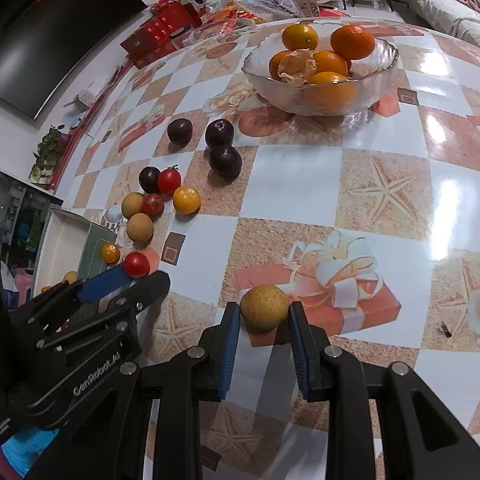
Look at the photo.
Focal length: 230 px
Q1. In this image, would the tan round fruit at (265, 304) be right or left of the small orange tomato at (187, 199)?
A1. Right

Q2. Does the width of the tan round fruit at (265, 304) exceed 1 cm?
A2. Yes

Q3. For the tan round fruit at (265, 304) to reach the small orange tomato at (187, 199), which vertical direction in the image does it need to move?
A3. Up

